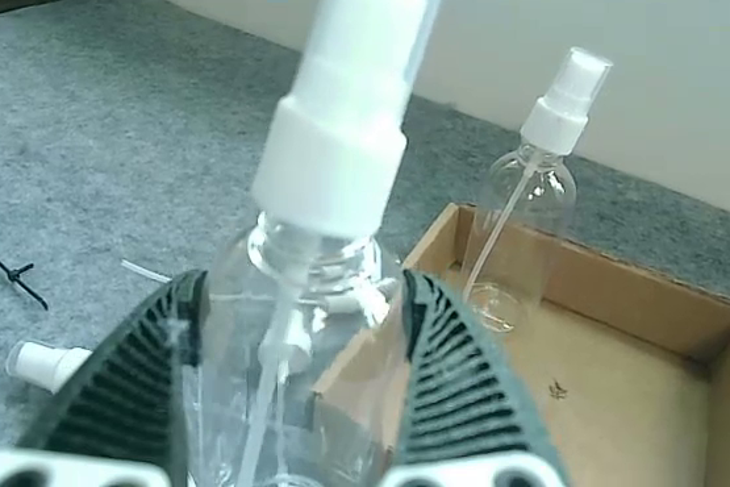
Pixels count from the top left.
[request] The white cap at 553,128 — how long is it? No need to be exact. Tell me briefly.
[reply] 43 mm end to end.
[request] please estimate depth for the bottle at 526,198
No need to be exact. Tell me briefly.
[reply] Close to 269 mm.
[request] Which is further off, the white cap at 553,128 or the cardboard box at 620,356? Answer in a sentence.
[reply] The cardboard box is further.
